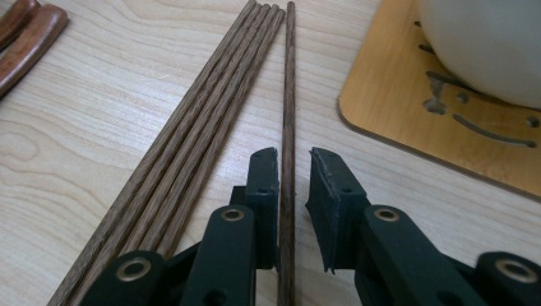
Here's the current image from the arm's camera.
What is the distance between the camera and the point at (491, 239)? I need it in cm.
Its depth is about 11.2 cm.

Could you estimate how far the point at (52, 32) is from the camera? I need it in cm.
It's 15.5 cm away.

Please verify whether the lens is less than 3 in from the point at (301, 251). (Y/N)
N

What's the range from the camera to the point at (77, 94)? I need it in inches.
The camera is 5.7 in from the point at (77, 94).

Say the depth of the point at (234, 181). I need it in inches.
Estimated at 4.9 in.

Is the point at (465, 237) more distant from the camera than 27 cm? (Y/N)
N

